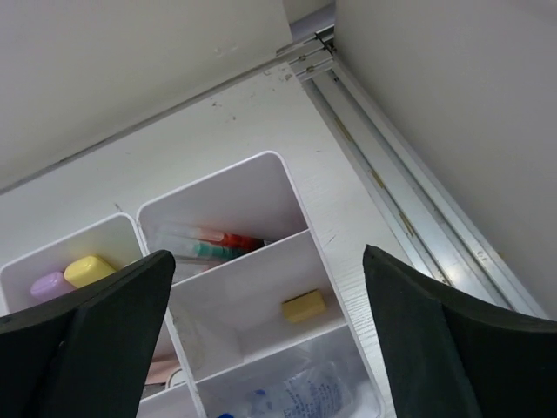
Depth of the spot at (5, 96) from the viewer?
40.9 centimeters
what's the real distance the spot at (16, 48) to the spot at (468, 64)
45.5 centimeters
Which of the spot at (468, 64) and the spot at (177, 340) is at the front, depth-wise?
the spot at (177, 340)
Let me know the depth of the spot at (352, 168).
34.4 centimeters
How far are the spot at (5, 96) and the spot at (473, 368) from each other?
53.0 centimeters
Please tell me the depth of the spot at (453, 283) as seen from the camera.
28.0 centimeters
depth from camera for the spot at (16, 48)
37.5 centimeters
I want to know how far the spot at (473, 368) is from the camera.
6.7 centimeters
